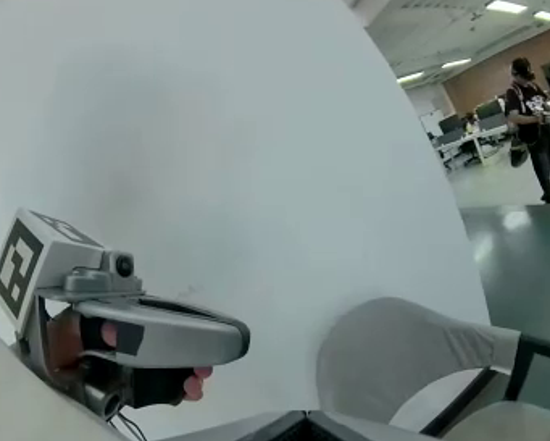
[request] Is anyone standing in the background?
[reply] Yes, at the right edge.
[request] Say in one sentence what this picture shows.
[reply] A hand-held gripper device with a small camera and a black-and-white marker is held over a large pale surface, with a grey chair beside it and an office-like room beyond.
[request] Depth of the spot at (x=391, y=176) minus depth of the spot at (x=204, y=273), in cm? Just the number.
[reply] 9.5
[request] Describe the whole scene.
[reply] A broad, plain white surface fills most of the view, with a hand holding a grey device at the lower left and a grey chair at the lower right. In the upper right, the room opens out to desks with monitors under bright ceiling lights. A person in dark clothes stands there at the right edge.
